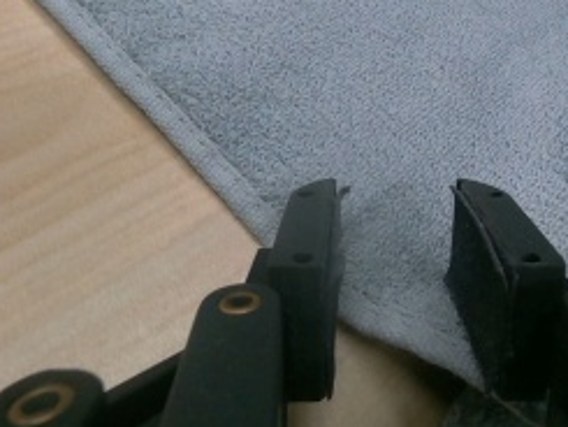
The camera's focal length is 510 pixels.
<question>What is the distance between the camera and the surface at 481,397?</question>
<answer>3.5 inches</answer>
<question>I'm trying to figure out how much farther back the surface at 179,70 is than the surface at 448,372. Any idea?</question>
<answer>1.1 inches</answer>
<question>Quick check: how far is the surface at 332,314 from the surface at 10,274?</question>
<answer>2.7 inches</answer>
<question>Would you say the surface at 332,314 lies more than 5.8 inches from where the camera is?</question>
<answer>No</answer>
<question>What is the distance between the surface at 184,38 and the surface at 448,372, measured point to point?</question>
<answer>3.9 inches</answer>
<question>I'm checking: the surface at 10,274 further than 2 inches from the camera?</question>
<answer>Yes</answer>
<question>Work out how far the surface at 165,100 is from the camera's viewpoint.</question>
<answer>4.5 inches</answer>
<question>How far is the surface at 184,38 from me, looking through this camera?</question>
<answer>5.0 inches</answer>
